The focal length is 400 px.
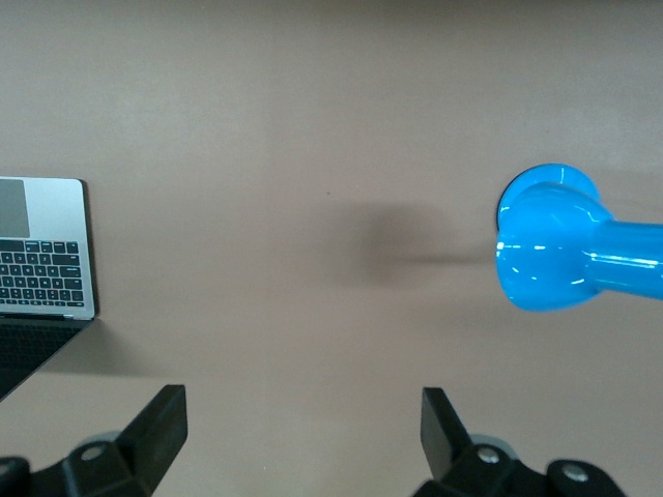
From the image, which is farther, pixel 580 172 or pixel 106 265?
pixel 106 265

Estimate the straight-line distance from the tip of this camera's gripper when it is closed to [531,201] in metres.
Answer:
0.28

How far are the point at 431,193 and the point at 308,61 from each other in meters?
0.25

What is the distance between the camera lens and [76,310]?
0.61 metres

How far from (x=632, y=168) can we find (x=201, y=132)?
603mm

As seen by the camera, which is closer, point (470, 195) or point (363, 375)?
point (470, 195)

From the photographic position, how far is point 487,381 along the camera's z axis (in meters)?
0.62

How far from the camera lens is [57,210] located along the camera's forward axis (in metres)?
0.58

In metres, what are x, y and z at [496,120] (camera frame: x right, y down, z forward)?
(0.222, -0.177, 0.545)

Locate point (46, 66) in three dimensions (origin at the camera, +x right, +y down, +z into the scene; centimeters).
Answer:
(-39.6, -25.2, 54.6)

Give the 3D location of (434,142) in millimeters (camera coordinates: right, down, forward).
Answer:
(139, -149, 553)

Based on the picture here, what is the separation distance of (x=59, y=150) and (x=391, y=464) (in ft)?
2.30

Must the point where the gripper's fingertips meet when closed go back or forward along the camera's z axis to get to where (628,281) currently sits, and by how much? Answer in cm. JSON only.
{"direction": "forward", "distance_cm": 11.8}

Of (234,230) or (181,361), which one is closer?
(234,230)

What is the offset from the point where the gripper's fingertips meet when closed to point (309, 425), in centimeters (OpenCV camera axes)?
(-2.9, 22.3, 48.2)

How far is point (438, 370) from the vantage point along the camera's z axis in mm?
621

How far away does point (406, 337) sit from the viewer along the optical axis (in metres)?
0.61

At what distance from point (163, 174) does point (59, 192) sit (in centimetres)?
15.3

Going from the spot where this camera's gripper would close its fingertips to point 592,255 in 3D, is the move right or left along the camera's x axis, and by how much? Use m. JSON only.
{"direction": "right", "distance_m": 0.206}

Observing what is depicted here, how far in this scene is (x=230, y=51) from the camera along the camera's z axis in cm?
53.6

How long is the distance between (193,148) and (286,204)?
15.2cm

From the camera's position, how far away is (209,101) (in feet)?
1.80

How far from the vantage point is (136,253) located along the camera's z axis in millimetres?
595

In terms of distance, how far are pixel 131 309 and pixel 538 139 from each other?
64.5cm

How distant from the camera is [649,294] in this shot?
277 millimetres
